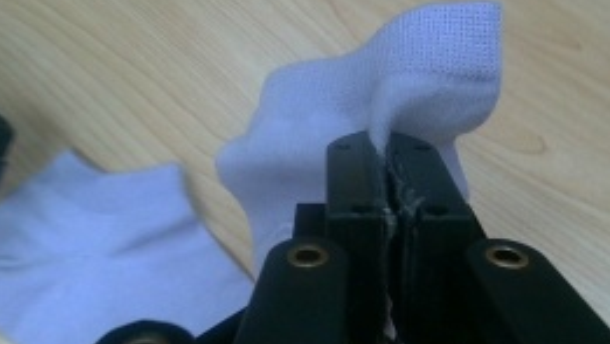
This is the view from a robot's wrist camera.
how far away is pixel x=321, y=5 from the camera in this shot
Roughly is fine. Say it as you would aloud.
Two hundred sixty-nine millimetres.
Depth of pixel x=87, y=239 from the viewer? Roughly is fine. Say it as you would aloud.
Two hundred fifteen millimetres.
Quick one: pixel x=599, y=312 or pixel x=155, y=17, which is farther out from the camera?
Pixel x=155, y=17.
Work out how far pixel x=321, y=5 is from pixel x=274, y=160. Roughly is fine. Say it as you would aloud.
One hundred sixty-one millimetres.
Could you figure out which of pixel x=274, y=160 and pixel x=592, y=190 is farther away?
Pixel x=592, y=190.
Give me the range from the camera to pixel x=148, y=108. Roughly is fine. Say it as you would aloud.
Two hundred forty-seven millimetres.
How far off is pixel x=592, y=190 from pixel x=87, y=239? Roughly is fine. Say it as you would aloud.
Two hundred eighteen millimetres.
